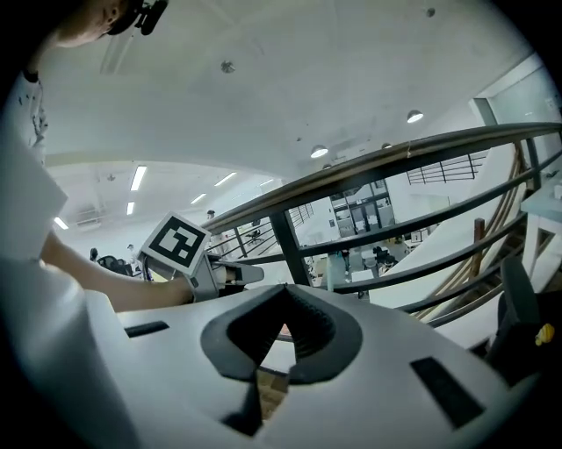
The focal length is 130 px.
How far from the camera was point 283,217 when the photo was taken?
17.71 inches

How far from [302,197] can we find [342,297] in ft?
1.156

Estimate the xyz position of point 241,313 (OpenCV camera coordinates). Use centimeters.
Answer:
(-2.4, 5.3, 6.5)

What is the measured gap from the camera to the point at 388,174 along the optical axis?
0.301 meters

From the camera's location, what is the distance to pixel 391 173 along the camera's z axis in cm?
29.6

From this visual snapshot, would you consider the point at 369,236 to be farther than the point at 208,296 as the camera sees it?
Yes

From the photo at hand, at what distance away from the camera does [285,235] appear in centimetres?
46.0

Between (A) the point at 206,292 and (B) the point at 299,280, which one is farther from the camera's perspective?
(B) the point at 299,280

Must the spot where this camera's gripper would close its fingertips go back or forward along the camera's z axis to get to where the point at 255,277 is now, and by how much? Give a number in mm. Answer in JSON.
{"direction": "forward", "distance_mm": 105}

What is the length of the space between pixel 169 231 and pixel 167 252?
28mm

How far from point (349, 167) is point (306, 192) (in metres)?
0.143

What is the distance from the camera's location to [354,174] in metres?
0.329

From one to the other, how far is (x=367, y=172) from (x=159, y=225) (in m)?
0.451

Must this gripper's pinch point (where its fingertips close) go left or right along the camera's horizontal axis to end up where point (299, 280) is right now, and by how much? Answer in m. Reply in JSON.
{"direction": "right", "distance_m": 0.067}

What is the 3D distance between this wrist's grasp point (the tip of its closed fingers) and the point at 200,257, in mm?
106

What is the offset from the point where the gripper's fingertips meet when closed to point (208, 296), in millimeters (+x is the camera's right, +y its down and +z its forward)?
(-93, 48, 43)

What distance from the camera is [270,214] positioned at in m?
0.462

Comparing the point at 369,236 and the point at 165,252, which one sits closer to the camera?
the point at 165,252

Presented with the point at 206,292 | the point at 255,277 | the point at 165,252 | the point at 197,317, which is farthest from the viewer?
the point at 255,277

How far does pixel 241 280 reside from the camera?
189 mm

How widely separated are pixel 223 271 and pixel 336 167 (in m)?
0.367

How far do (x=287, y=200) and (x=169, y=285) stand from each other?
368mm

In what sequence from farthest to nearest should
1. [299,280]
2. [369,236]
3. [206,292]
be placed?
1. [299,280]
2. [369,236]
3. [206,292]

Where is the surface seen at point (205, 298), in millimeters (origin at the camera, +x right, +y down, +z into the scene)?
(-106, 104, 149)

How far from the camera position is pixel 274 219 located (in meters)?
0.463

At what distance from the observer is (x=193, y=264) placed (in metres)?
0.137

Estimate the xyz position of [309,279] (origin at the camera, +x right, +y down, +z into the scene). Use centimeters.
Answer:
(10.0, 22.2, 47.9)
